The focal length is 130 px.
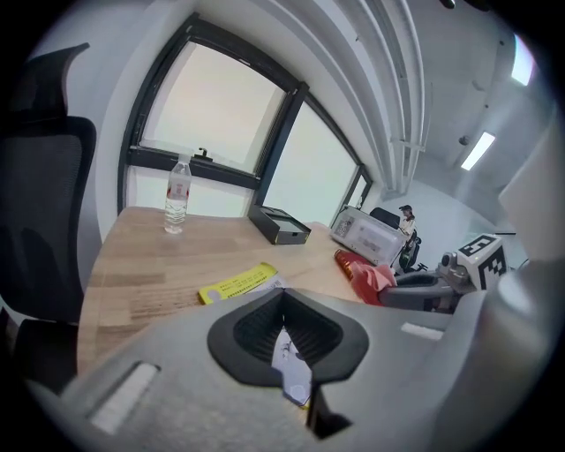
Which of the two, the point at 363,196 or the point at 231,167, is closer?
the point at 231,167

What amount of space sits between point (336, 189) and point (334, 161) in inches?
18.87

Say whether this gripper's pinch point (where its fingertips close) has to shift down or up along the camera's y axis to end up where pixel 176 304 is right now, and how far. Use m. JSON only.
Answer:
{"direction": "down", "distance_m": 0.086}

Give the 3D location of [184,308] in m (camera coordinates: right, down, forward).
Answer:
(-0.167, 0.146, 0.176)

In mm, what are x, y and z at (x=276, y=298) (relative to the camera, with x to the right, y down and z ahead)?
(-4, 58, 95)

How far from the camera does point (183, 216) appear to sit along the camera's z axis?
0.333 metres

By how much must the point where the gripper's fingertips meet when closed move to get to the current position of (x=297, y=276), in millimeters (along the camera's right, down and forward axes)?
(40, 108, 278)

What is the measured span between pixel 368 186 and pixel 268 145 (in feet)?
8.897

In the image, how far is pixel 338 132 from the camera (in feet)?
4.267

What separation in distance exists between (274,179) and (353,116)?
3.128 feet

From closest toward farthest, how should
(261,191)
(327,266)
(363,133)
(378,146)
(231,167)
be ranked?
(327,266) < (231,167) < (261,191) < (363,133) < (378,146)

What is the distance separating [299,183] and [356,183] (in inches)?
54.69

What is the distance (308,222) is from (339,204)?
1.366m

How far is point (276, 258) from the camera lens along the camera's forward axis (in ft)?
1.448

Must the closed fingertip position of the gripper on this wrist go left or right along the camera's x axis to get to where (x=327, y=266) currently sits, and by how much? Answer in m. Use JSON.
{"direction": "right", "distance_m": 0.176}

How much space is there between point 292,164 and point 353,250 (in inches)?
35.05

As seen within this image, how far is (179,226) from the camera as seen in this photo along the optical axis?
0.337 meters

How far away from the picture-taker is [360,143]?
135.7 cm

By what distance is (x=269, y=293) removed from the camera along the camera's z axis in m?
0.097

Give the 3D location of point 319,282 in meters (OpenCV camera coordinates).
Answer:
(0.119, 0.187, 0.398)

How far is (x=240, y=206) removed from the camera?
1036mm

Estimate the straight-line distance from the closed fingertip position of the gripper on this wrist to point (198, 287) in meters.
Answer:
0.224

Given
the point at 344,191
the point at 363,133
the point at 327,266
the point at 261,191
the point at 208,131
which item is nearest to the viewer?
the point at 327,266

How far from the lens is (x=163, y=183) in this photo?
61.7 cm

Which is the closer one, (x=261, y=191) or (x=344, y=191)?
(x=261, y=191)

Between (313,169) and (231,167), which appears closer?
(231,167)

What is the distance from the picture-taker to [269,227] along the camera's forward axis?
0.536 metres
